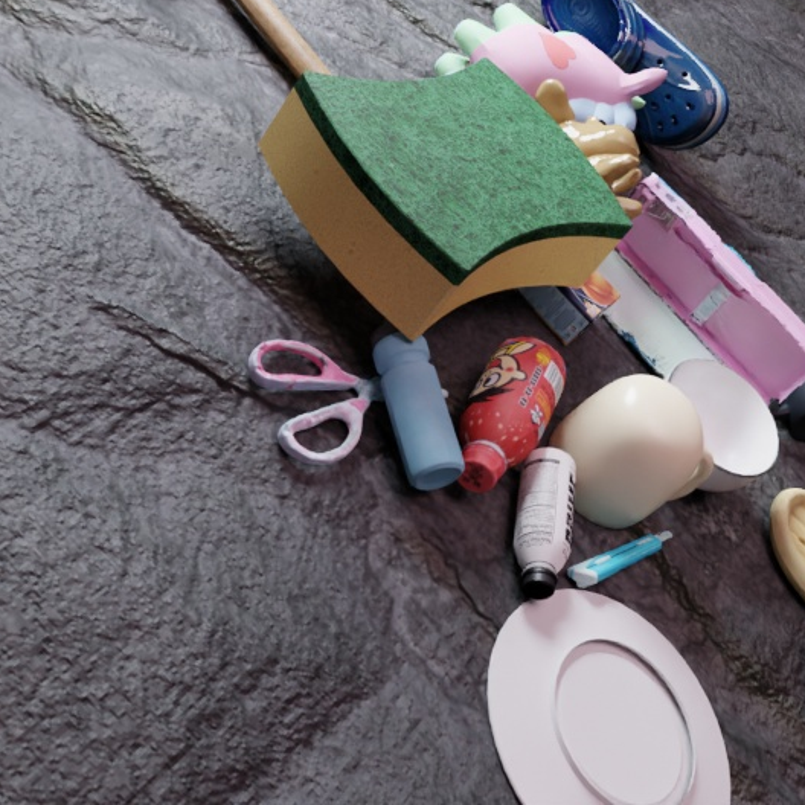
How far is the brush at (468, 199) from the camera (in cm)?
106.9
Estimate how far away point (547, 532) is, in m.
0.977
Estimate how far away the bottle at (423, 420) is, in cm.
97.7
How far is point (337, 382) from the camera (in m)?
0.971
